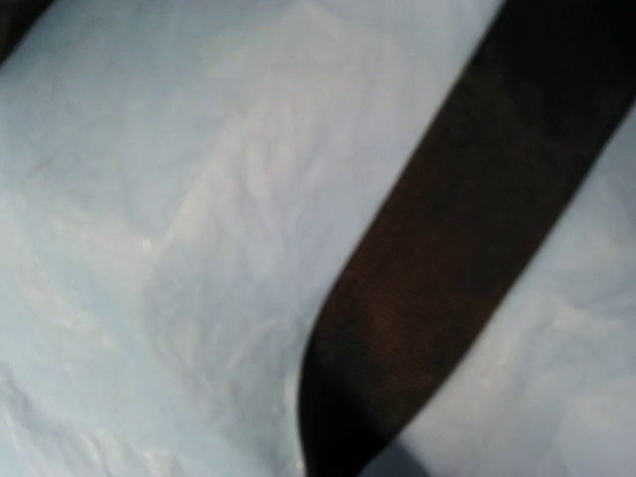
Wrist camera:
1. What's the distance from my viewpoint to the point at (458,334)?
Somewhere near 85 mm.
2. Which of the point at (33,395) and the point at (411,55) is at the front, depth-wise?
The point at (411,55) is closest.
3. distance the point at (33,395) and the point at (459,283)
It comes to 92 mm.
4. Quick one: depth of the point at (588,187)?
About 77 mm from the camera.
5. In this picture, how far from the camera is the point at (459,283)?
Somewhere near 83 mm.
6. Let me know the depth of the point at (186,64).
Maybe 83 mm.
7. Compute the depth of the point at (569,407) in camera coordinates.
Close to 81 mm.
